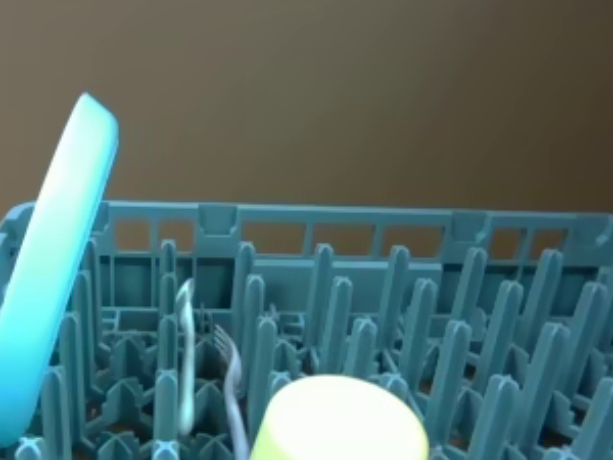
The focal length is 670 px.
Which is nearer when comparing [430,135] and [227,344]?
[227,344]

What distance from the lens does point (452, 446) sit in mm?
397

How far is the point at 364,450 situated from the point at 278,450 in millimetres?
29

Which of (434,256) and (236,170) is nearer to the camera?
(434,256)

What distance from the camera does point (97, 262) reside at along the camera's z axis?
0.457m

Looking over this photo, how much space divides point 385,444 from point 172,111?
41.3cm

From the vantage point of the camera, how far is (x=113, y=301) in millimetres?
474

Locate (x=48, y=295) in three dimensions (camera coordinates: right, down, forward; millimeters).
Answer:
(-99, 25, 242)

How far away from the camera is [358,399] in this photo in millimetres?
249

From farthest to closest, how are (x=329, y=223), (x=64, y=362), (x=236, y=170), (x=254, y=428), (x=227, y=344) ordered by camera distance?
1. (x=236, y=170)
2. (x=329, y=223)
3. (x=227, y=344)
4. (x=254, y=428)
5. (x=64, y=362)

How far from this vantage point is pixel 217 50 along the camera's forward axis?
56.4 cm

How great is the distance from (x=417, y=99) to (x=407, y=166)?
6.0cm

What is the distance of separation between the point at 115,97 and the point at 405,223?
0.265 meters

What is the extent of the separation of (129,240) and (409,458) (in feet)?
1.058

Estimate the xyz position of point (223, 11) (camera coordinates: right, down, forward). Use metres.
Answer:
(-0.070, -0.179, 0.555)

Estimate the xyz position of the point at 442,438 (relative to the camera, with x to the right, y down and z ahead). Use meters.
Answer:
(0.077, 0.122, 0.398)

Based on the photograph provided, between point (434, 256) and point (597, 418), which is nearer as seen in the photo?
point (597, 418)

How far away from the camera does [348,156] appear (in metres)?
0.618

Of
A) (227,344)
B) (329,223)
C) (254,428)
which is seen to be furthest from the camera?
(329,223)

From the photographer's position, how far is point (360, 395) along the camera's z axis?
253 mm

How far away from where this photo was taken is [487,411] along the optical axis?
1.158ft

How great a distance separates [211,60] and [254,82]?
41 mm

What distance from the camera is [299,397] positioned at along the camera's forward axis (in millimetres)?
245
